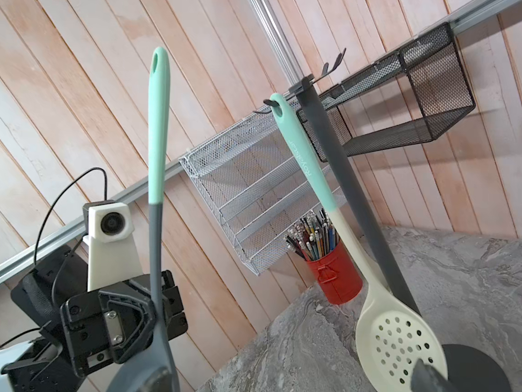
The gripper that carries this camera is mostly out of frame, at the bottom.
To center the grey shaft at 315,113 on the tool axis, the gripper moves 16 mm right and 34 mm up.
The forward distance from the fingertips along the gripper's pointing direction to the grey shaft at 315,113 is 236 mm.
